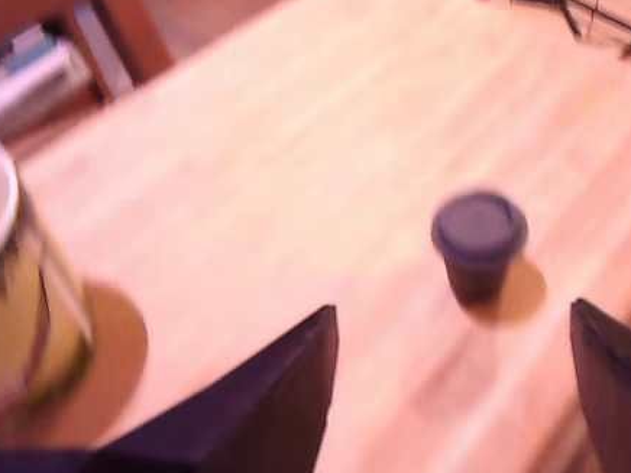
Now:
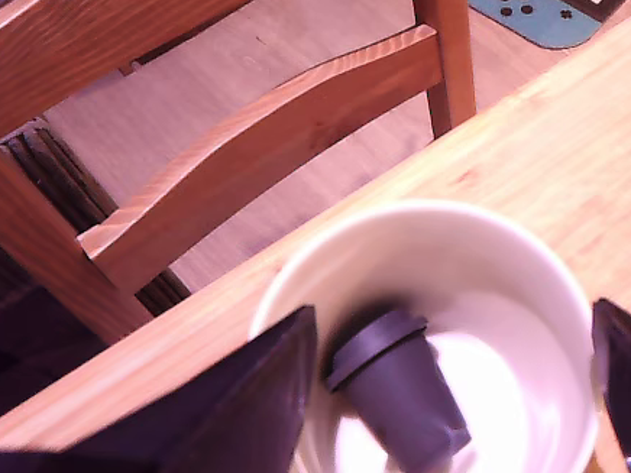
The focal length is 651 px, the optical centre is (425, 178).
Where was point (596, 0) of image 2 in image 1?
hidden
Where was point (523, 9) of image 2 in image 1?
hidden
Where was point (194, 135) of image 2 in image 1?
hidden
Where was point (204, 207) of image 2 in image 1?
out of view
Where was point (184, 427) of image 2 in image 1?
on the gripper
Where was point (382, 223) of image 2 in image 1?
out of view
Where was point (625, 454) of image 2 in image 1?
on the gripper
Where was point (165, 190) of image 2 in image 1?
out of view
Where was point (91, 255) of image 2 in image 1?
out of view
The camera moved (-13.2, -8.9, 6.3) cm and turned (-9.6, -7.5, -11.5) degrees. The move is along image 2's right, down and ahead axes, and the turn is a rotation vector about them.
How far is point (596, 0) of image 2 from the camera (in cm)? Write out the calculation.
Match in image 1: hidden, so can't triangulate
Depth ≈ 130.8 cm
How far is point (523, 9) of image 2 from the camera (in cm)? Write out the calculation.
Match in image 1: hidden, so can't triangulate
Depth ≈ 129.7 cm
